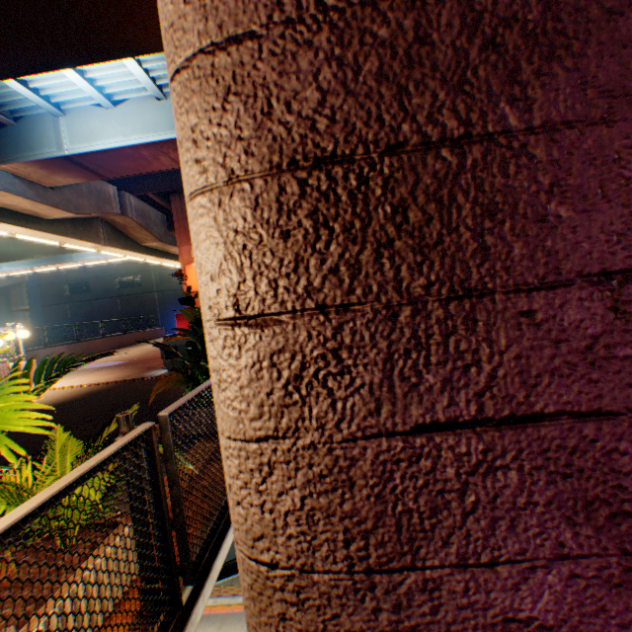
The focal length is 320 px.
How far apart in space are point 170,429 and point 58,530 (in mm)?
811

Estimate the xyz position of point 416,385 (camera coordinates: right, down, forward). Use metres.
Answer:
(0.29, 0.20, 0.90)

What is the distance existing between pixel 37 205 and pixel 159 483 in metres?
15.5

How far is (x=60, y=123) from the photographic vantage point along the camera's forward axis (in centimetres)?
1057

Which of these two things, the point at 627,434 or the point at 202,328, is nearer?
the point at 627,434

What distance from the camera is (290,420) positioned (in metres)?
0.95

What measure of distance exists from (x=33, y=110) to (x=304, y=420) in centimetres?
1523

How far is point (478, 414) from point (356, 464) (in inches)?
14.8

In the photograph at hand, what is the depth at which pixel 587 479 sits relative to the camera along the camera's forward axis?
89 cm

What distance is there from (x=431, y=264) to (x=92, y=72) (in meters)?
12.9

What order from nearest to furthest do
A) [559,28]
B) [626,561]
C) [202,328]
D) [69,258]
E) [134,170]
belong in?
1. [559,28]
2. [626,561]
3. [202,328]
4. [134,170]
5. [69,258]

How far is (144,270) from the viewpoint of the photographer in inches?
1724

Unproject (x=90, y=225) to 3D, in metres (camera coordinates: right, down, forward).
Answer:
(-11.85, -4.74, 16.59)

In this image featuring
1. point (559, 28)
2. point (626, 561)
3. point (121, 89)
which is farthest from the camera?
point (121, 89)

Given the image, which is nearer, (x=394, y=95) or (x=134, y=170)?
(x=394, y=95)

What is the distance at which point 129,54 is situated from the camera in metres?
6.92

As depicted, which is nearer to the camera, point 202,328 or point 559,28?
point 559,28

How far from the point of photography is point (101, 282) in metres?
44.2

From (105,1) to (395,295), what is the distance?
8442 mm

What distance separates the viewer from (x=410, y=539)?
36.7 inches

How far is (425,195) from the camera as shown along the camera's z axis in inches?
34.3

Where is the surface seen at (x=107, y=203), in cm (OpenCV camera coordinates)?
(-1055, -566, 1597)

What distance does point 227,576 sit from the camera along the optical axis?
3389 millimetres
